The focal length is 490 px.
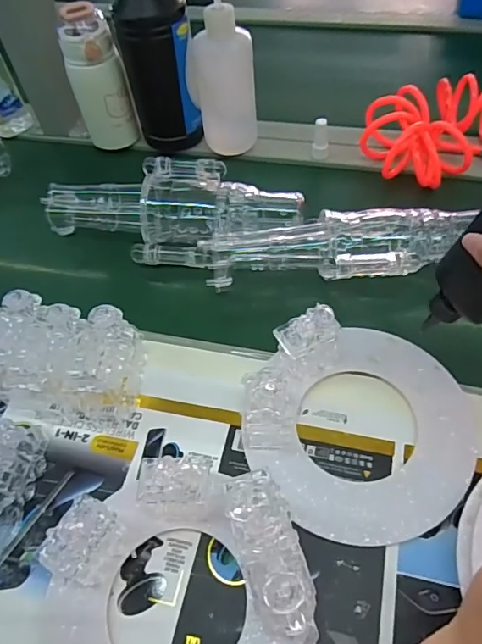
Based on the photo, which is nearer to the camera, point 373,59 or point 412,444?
point 412,444

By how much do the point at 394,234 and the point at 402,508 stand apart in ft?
0.85

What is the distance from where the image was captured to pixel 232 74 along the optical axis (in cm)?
59.3

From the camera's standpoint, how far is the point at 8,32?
2.033 feet

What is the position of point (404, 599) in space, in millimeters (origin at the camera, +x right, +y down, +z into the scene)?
(119, 203, 346)

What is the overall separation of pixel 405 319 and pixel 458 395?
131 millimetres

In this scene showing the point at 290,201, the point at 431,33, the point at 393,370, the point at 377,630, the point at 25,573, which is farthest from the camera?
the point at 431,33

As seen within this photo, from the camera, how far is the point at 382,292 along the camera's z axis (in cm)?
53.8

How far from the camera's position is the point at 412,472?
0.40 metres

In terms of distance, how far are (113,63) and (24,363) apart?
42.6cm

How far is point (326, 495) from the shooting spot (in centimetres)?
39.0

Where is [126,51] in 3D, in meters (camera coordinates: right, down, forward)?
(-0.136, -0.322, 0.591)

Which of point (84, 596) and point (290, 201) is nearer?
point (84, 596)

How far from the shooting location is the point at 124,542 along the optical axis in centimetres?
38.0

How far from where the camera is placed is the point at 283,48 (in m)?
0.96

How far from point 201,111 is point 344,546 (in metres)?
0.54

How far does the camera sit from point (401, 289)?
0.53 metres

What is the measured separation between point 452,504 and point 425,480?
2.6 centimetres

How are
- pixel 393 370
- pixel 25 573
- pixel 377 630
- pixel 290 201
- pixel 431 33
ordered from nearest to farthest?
pixel 377 630 → pixel 25 573 → pixel 393 370 → pixel 290 201 → pixel 431 33

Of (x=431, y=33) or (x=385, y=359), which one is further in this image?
(x=431, y=33)

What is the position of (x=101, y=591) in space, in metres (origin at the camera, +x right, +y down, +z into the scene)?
(-0.106, 0.203, 0.362)

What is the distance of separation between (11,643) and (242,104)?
0.60 meters

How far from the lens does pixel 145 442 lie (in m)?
0.43
